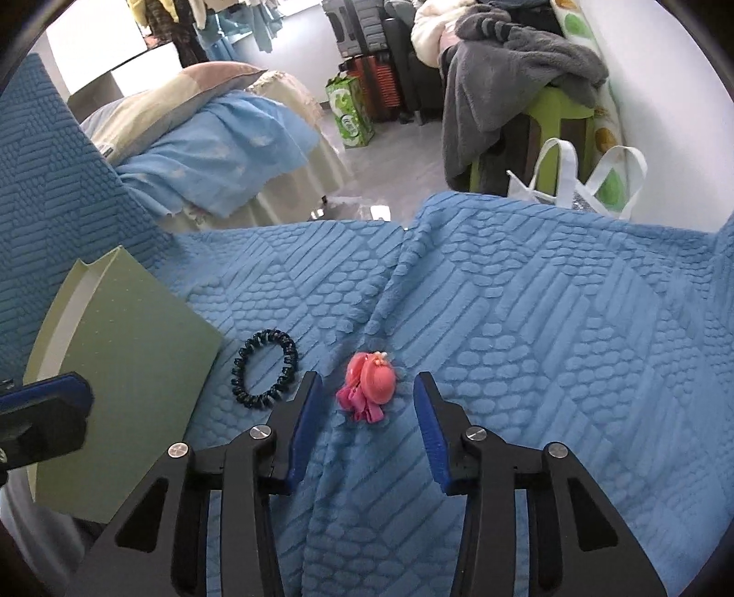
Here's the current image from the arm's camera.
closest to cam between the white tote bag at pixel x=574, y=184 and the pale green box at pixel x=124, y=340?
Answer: pale green box
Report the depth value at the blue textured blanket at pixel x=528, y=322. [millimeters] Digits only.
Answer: 145
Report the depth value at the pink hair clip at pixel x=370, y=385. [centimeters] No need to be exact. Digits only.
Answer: 13
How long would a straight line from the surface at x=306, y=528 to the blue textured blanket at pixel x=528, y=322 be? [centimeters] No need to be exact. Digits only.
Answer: 17
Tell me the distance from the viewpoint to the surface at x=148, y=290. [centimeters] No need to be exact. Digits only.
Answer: 13
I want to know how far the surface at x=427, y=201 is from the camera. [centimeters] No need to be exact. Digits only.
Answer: 22
